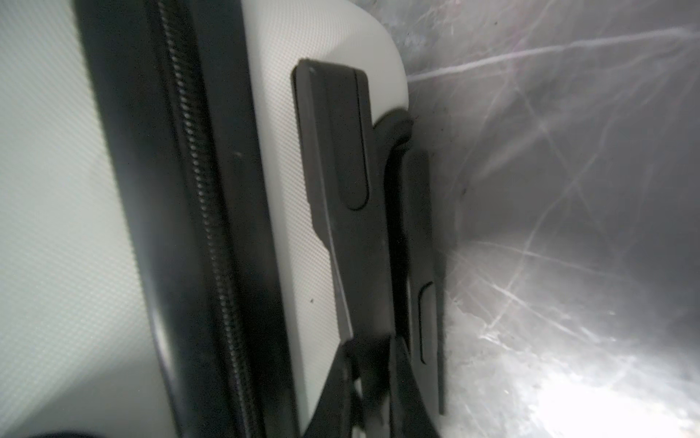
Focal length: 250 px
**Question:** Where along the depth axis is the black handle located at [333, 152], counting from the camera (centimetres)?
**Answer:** approximately 7.6 cm

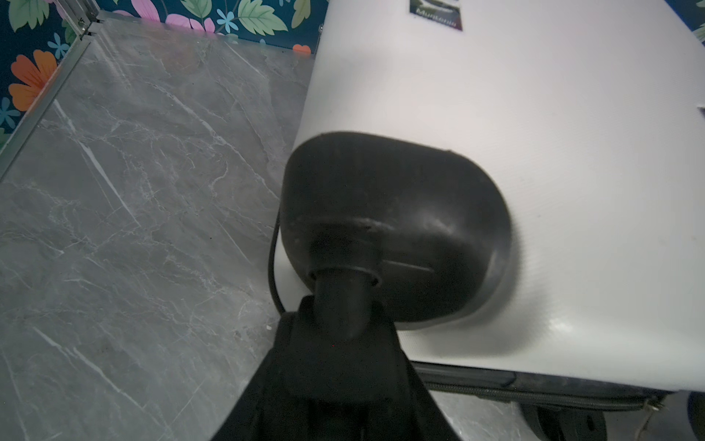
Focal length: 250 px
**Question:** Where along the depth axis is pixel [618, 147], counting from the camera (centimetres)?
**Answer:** approximately 11.3 cm

